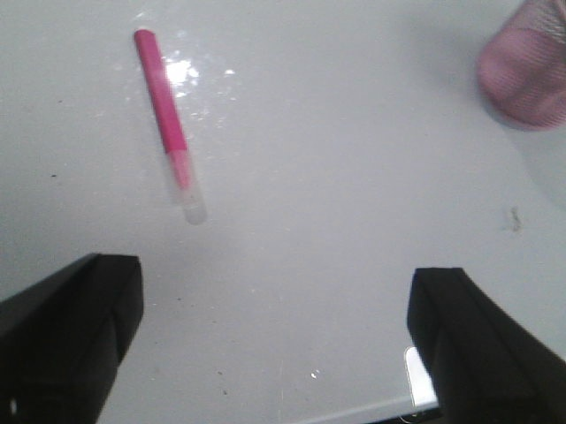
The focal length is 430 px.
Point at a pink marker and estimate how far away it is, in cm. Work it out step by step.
Position in the image: (146, 41)
Endpoints: (142, 29), (196, 222)
Size in the image = √((196 - 142)² + (222 - 29)²) = 200 px
Real size ≈ 14.2 cm
Depth = focal length · real size / size in the image = 430 · 14.2 / 200 = 30.5 cm
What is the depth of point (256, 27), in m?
0.329
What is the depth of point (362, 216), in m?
0.298
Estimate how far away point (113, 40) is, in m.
0.320
